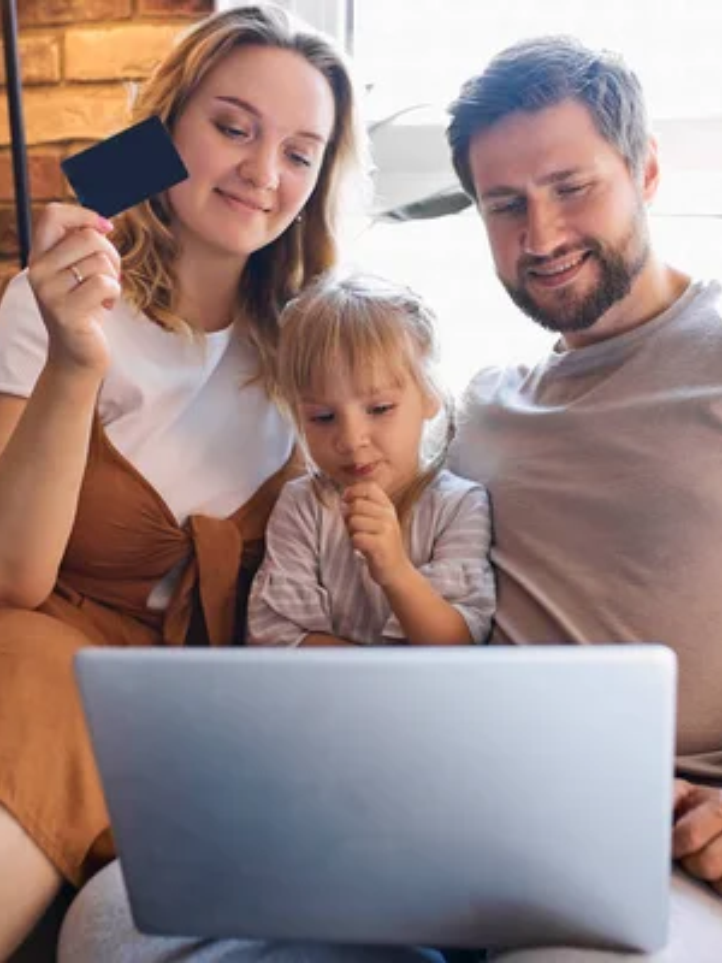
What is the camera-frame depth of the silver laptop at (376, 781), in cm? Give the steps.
Edges: (103, 796), (671, 796)
Actual size parallel to the image plane ≈ 35.8 cm
Size in the image = 671 - 103 = 568 px
Focal length ≈ 1310 px
Distance from the camera = focal length × actual size / size in the image = 1310 × 35.8 / 568 = 82.6 cm
